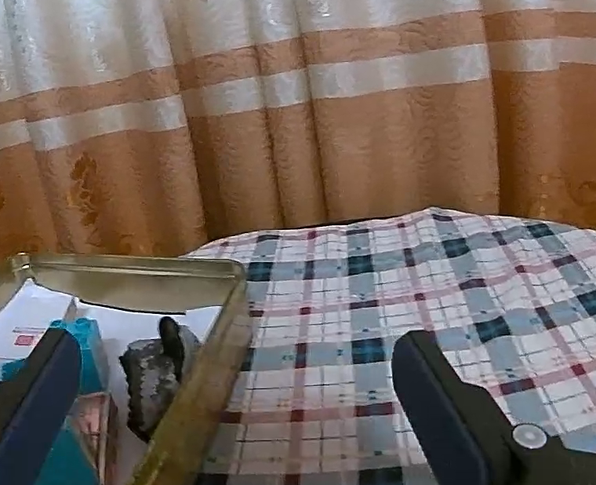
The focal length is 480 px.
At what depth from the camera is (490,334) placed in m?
0.286

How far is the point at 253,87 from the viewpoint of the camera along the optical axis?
0.467m

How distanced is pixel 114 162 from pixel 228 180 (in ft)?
0.487

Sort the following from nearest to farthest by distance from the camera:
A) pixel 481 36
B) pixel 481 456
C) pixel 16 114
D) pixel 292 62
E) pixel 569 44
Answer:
pixel 481 456 < pixel 481 36 < pixel 292 62 < pixel 569 44 < pixel 16 114

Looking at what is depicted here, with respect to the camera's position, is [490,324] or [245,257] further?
[245,257]

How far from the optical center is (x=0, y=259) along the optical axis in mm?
571

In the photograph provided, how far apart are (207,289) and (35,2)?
365 mm

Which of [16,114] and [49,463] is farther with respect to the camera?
[16,114]

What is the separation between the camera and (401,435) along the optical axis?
227 millimetres

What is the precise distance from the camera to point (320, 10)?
42.0cm

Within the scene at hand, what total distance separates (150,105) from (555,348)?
0.432 meters

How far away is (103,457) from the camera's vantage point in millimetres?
193

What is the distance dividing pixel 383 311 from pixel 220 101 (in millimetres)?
280

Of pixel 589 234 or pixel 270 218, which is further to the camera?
pixel 270 218

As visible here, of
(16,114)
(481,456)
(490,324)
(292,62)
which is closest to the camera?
(481,456)

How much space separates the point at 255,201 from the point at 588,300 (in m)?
0.347

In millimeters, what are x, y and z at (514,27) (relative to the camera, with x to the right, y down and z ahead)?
(235, -218, 434)

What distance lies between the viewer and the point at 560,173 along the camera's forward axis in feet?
1.614

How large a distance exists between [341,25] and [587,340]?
1.134 ft

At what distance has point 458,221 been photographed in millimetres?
421

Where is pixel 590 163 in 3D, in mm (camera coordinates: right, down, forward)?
(390, -94, 546)

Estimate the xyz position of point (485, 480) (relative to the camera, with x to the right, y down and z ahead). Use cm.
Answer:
(3.3, 4.0, 7.0)

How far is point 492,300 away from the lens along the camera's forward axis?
0.316 m
